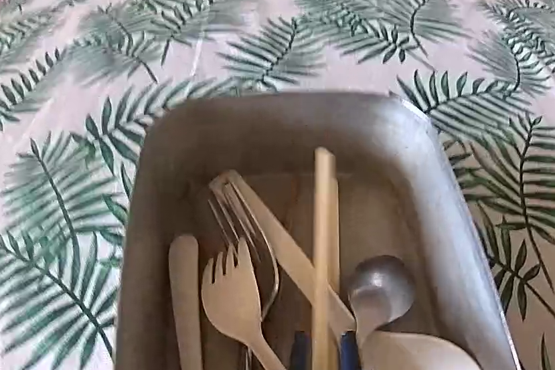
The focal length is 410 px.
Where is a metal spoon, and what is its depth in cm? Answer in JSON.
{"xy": [379, 289], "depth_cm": 17.9}
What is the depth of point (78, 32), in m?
0.30
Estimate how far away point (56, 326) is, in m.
0.16
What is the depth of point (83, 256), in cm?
18.0
